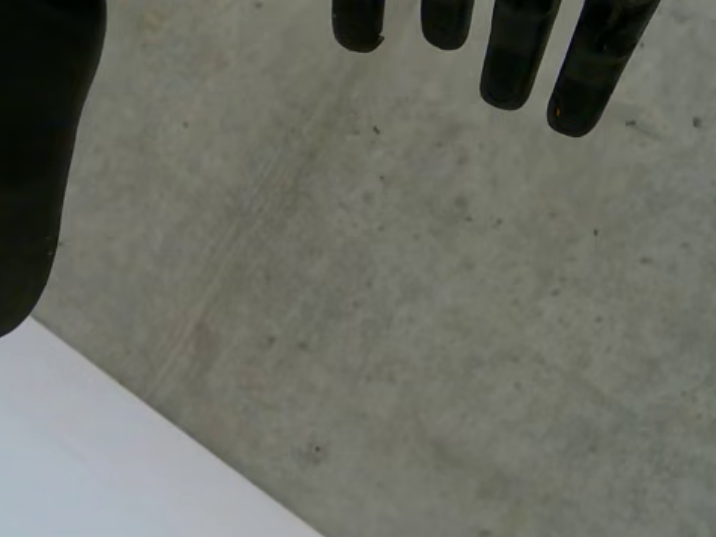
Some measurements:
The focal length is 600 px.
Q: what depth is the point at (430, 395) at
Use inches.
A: 26.0
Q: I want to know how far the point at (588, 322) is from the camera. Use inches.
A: 25.0
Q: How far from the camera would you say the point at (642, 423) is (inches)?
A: 24.6
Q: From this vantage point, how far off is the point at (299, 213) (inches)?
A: 27.3
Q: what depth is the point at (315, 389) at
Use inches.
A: 26.9
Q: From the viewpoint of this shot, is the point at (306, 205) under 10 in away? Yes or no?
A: No.
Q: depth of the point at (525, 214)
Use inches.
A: 25.6
